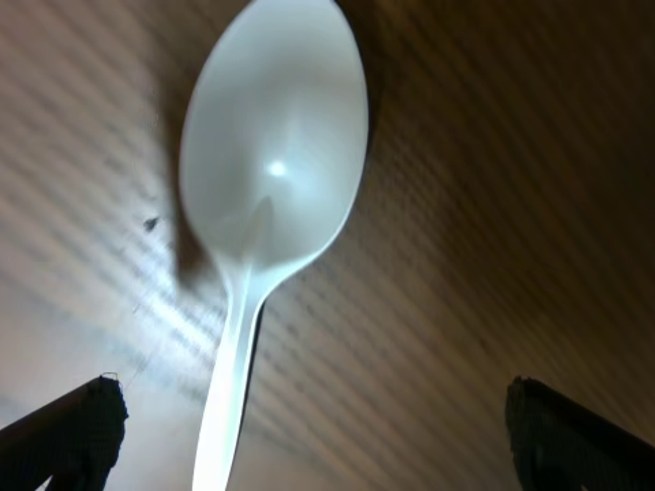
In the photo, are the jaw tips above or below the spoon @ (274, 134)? below
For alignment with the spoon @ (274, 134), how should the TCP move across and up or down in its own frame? left: 0.3 in, then up: 2.0 in
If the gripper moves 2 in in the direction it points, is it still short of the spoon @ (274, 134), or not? no
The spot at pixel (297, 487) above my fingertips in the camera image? no
